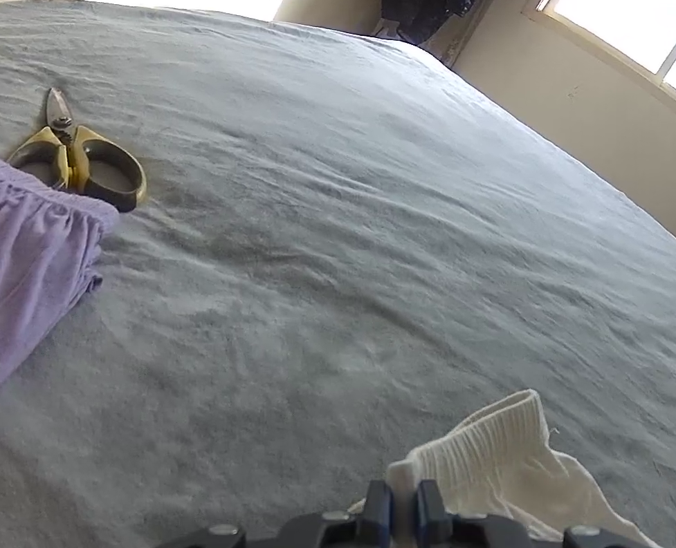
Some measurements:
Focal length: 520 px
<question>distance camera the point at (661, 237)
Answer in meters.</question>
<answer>1.125</answer>
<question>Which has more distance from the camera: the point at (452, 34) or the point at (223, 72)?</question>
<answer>point at (452, 34)</answer>
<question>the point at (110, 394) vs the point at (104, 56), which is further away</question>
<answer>point at (104, 56)</answer>
